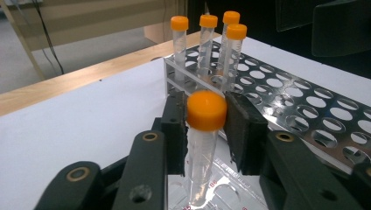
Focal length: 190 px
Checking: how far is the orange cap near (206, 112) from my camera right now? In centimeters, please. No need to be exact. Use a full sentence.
The orange cap near (206, 112) sits 8 centimeters from the camera.
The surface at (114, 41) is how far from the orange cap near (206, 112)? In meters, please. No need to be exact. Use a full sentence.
The orange cap near (206, 112) and the surface at (114, 41) sit about 2.41 meters from each other.
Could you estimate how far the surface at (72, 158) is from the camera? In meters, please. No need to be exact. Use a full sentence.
In this image, the depth of the surface at (72, 158) is roughly 0.22 meters.
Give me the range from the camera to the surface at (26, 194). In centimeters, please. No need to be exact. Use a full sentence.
In camera coordinates, the surface at (26, 194) has a depth of 19 centimeters.
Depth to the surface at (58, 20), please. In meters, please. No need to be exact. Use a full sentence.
Relative to the camera, the surface at (58, 20) sits at a depth of 1.21 meters.
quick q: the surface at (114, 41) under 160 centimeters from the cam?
Nope.
